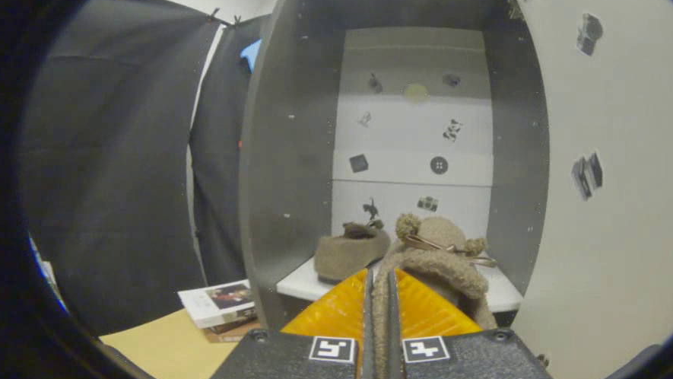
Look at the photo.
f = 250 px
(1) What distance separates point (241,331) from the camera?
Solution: About 0.508 meters.
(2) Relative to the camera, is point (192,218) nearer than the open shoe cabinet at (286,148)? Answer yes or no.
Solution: No
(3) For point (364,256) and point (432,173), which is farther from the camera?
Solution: point (432,173)
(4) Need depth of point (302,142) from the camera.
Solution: 0.412 meters, roughly.
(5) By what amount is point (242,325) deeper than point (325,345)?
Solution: It's 0.451 meters farther away.
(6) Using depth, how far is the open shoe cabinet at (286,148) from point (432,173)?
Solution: The distance is about 0.310 meters.
